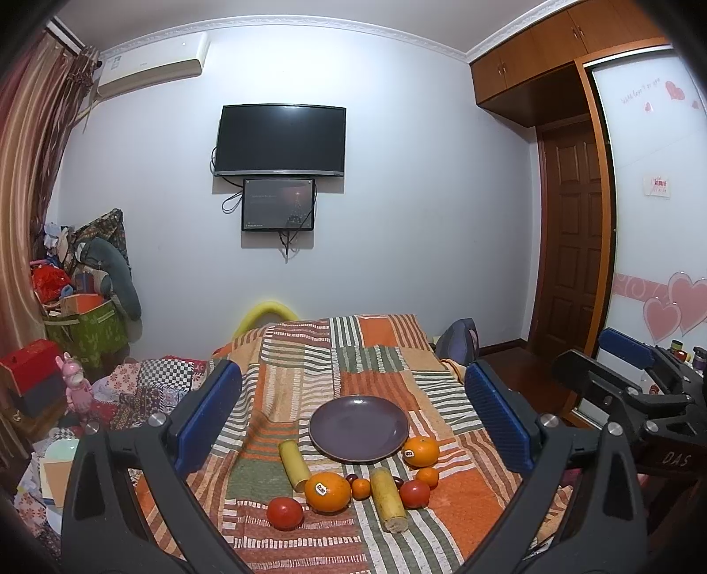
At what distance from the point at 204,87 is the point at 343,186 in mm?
1152

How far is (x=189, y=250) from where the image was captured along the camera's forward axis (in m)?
1.347

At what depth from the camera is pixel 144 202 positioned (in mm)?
1206

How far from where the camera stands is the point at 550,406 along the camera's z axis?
4.095 feet

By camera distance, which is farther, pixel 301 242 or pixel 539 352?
pixel 539 352

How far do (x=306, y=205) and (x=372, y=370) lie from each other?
3.307ft

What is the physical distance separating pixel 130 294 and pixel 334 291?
1.269m

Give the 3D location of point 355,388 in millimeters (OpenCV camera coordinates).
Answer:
(4, 253, 629)

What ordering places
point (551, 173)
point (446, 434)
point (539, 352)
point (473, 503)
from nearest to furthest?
point (473, 503) < point (446, 434) < point (551, 173) < point (539, 352)

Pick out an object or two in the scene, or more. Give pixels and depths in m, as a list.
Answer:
- striped blanket [376, 353]: 0.784 m
- empty purple plate [359, 429]: 0.480 m

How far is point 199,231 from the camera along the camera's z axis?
1.343 meters

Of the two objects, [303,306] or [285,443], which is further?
[303,306]

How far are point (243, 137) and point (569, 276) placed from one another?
245.4 cm

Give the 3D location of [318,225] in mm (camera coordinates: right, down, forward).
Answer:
(-204, -344, 1526)

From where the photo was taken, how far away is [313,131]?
1.344 m

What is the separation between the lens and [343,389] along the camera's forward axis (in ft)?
2.047

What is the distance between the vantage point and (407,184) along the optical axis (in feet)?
5.325

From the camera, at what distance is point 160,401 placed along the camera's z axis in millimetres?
688
